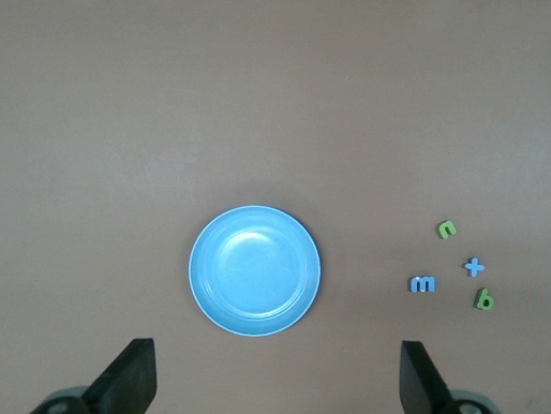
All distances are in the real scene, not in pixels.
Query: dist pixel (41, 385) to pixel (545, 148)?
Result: I get 34.9 inches.
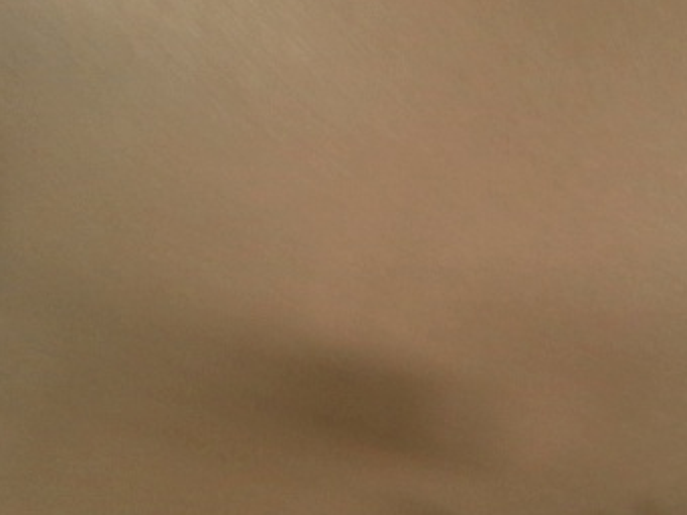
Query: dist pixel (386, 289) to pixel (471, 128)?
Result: I get 2.0 inches.
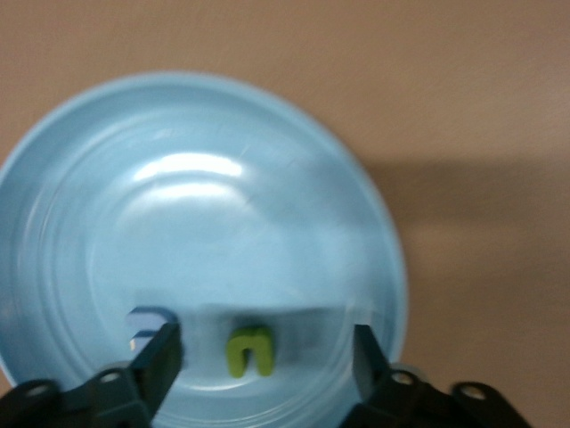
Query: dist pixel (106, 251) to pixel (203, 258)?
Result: I get 2.0 inches.
